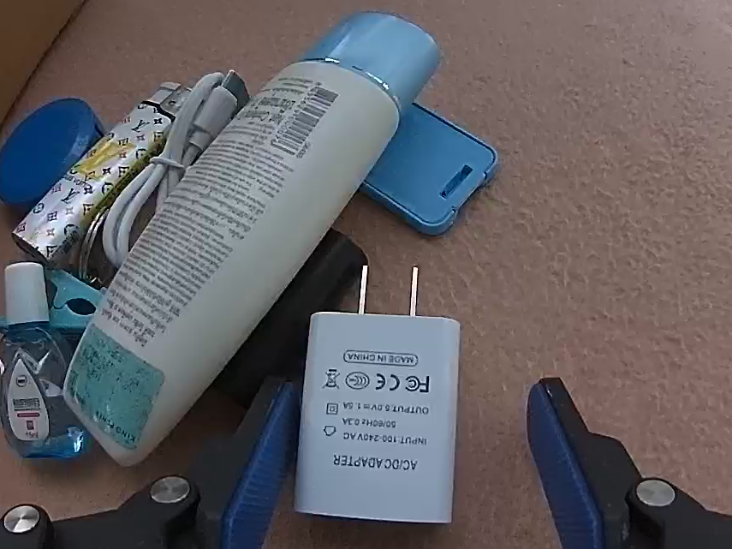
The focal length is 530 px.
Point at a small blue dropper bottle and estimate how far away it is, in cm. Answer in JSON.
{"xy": [28, 386], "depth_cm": 11.2}
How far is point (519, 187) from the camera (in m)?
0.162
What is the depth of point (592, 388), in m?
0.133
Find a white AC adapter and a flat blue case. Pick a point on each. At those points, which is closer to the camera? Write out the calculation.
White AC adapter: at (379, 416), depth ≈ 11.0 cm
Flat blue case: at (426, 168), depth ≈ 16.0 cm
Comparison: 11.0 < 16.0
Closer to the camera: white AC adapter
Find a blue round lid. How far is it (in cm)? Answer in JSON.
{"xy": [45, 151], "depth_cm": 15.7}
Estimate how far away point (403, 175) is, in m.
0.159
